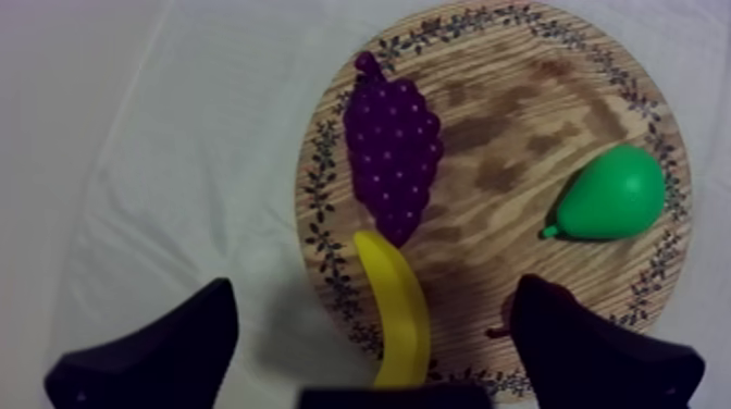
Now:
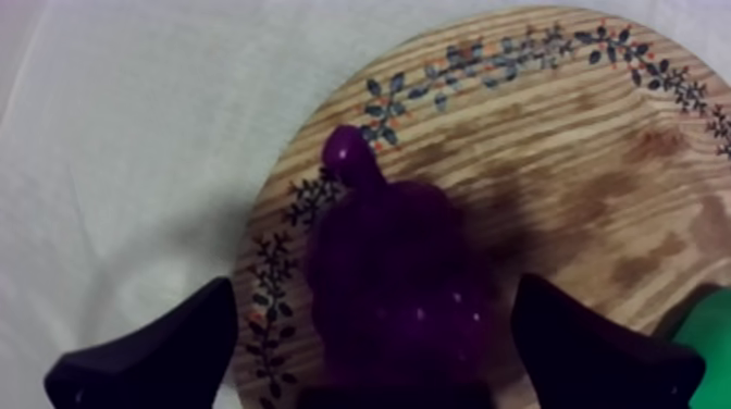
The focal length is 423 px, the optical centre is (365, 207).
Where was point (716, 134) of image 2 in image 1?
[595, 61]
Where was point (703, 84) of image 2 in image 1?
[583, 32]
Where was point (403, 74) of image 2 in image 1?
[398, 37]
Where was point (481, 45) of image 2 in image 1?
[440, 20]
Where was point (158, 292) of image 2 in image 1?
[249, 167]
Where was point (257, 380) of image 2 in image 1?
[309, 210]
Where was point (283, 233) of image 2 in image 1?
[332, 119]
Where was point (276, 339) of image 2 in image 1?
[324, 182]
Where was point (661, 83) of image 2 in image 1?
[552, 33]
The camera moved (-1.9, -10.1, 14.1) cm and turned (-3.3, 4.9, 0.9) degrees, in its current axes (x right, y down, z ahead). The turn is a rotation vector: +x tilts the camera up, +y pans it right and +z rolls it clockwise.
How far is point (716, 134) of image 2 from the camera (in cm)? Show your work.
Same point in image 1: (595, 61)
Lens distortion: too large to triangulate
Depth ≈ 15.8 cm
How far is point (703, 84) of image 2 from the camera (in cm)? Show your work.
Same point in image 1: (583, 32)
Lens distortion: too large to triangulate
Depth ≈ 15.6 cm
